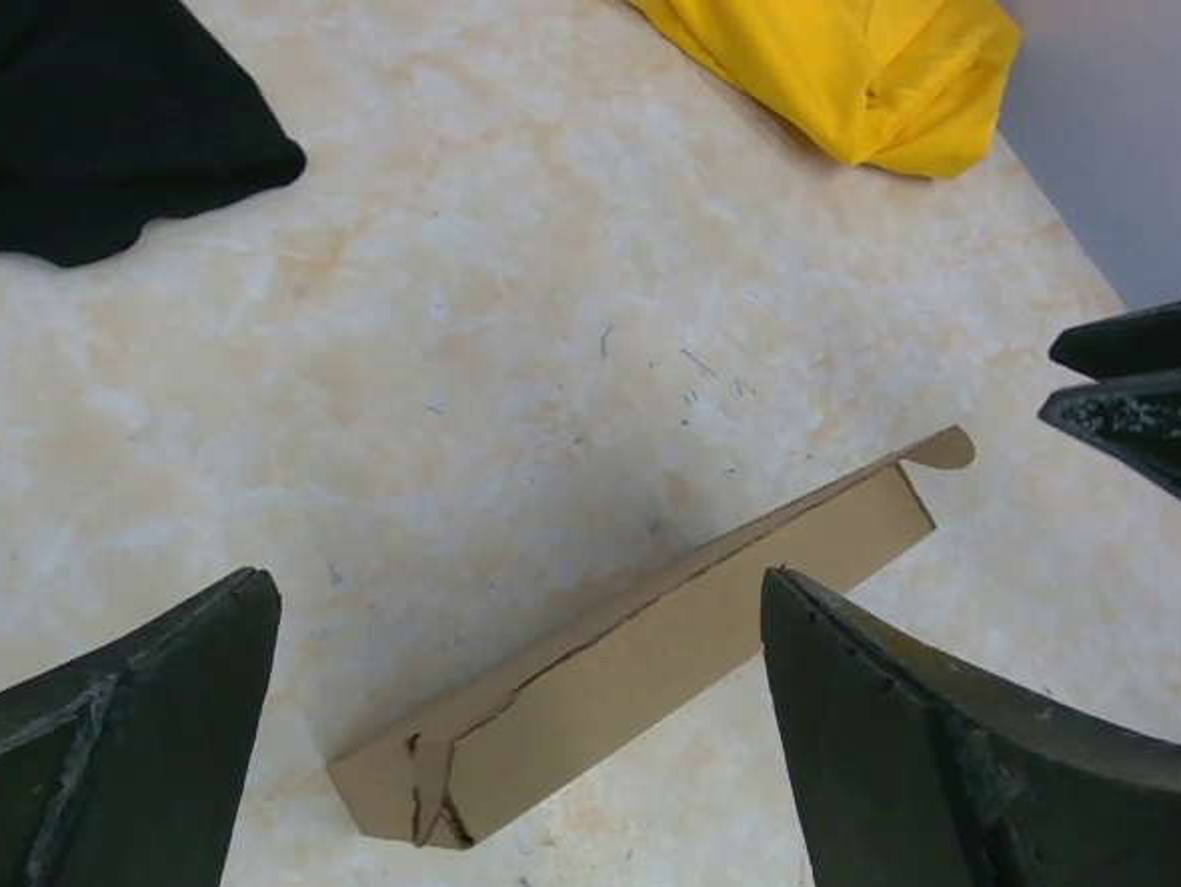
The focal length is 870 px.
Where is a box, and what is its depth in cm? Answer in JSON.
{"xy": [657, 641], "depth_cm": 24.5}
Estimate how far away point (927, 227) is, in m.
0.57
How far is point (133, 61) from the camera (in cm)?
39.5
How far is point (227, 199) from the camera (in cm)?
39.8
